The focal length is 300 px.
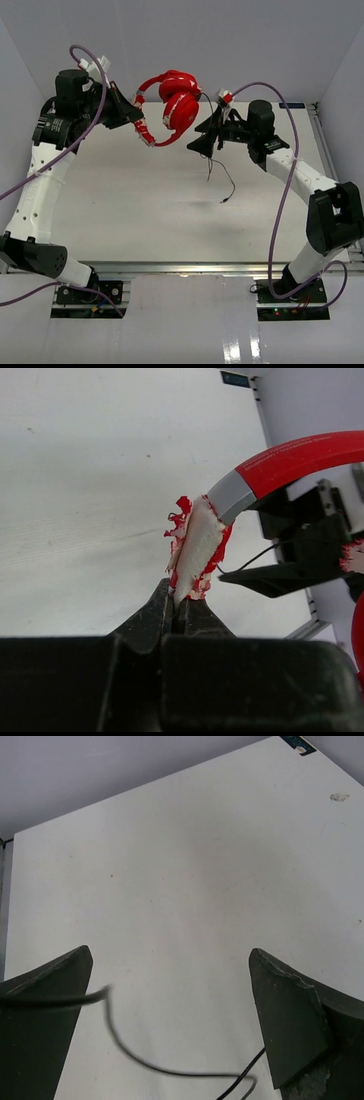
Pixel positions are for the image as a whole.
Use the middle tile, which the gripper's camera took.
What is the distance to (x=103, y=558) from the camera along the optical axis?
51.0 cm

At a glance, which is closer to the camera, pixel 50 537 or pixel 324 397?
pixel 50 537

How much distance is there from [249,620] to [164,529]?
29.4 centimetres

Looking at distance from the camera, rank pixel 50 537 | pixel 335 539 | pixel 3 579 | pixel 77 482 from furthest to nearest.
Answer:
pixel 77 482 > pixel 50 537 > pixel 3 579 > pixel 335 539

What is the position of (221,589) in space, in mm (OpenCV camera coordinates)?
(88, 86, 650)

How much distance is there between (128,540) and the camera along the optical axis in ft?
1.77

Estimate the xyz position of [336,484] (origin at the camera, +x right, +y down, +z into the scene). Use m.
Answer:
(0.156, -0.066, 0.294)

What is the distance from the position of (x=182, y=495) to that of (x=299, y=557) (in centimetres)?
35.6

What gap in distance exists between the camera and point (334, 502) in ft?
0.95

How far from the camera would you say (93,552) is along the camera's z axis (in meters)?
0.50

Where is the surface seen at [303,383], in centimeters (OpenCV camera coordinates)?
(31.9, -43.7, 76.6)

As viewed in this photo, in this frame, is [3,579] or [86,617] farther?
[86,617]

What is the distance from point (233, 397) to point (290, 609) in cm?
57.3

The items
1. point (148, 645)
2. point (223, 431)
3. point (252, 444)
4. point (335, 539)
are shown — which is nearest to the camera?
point (148, 645)

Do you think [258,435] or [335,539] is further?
[258,435]

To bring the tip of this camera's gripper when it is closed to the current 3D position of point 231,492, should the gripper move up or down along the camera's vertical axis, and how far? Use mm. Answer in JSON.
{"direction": "up", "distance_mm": 38}

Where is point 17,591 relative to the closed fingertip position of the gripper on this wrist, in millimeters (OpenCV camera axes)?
(-236, 41, 281)

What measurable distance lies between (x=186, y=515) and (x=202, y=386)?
69.8cm

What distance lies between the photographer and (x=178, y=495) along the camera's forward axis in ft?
2.02

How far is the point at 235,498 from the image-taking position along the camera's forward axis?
103 mm

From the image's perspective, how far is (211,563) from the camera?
0.367ft

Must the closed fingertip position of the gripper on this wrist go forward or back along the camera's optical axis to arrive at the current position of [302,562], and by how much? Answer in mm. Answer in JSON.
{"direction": "forward", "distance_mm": 144}

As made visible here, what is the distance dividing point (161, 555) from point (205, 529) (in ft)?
1.55

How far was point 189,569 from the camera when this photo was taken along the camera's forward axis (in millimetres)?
112

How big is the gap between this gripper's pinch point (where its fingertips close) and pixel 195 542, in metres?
0.05

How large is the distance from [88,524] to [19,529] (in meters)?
0.10

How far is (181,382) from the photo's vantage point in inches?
26.05
